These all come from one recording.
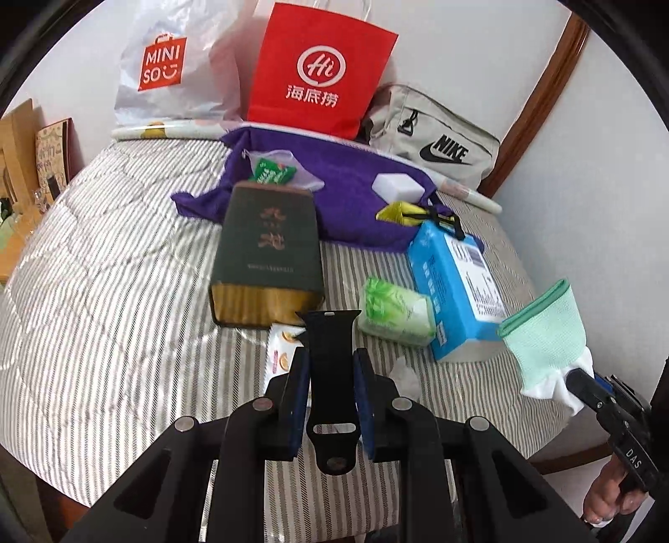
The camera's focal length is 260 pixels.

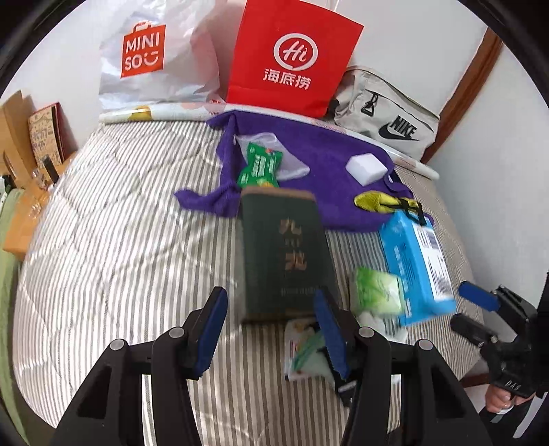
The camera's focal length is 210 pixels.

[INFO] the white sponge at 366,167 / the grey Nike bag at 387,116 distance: 20.6 centimeters
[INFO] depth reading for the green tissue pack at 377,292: 21.9 centimeters
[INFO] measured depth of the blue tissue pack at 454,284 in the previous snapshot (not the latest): 23.3 centimeters
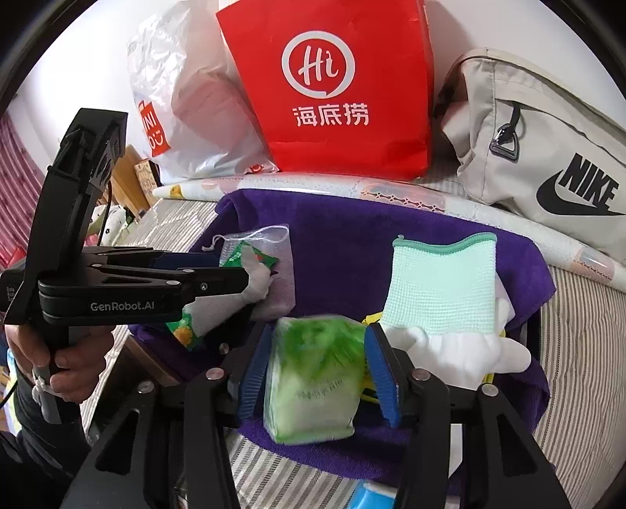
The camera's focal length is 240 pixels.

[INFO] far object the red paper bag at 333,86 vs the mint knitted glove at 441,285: the red paper bag
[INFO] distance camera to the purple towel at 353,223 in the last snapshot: 23.2 centimeters
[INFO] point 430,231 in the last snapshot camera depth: 20.0 centimeters
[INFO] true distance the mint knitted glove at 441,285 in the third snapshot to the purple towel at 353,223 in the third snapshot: 12.6 centimeters
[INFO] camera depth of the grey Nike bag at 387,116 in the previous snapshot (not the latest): 38.5 centimeters
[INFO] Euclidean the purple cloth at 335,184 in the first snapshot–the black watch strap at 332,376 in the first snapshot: 31.5 centimeters
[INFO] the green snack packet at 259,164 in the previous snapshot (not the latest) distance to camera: 28.6 centimeters
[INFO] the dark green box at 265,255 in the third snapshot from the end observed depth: 17.2 centimeters
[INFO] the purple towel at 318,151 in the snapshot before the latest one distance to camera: 36.6 centimeters
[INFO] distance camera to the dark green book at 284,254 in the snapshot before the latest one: 16.9 centimeters
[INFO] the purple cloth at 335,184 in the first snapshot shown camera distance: 36.2 centimeters
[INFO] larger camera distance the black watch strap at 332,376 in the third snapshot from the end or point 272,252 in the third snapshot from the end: point 272,252 in the third snapshot from the end
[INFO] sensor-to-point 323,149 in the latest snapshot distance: 28.8 centimeters
